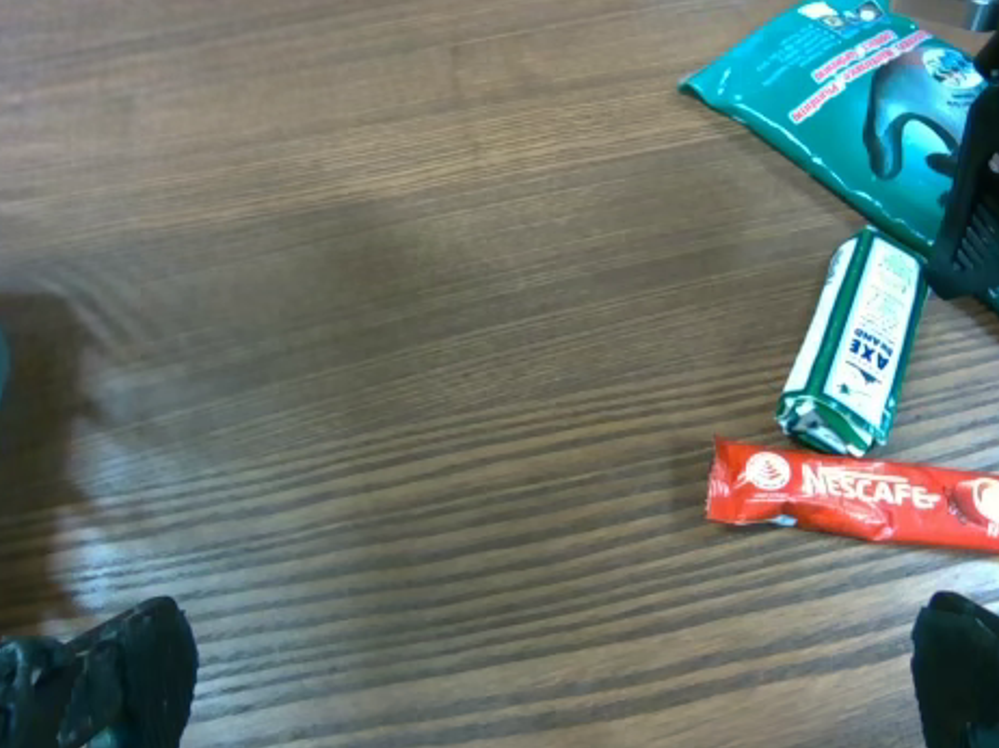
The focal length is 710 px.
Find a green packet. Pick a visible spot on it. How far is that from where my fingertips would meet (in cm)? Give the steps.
Where the fingertips would meet: at (552, 635), depth ≈ 9.5 cm
Green packet: at (837, 407), depth ≈ 25.0 cm
Ahead = object depth − fingertip depth = 25.0 − 9.5 = 15.5 cm
Right of the fingertips ≈ 10.0 cm
Down from the fingertips ≈ -2.6 cm
Total distance = √(ahead² + right² + down²) = √(15.5² + 10.0² + (-2.6)²) = 18.6 cm
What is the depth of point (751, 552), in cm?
24.4
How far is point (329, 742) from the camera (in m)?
0.213
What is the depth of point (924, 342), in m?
0.289
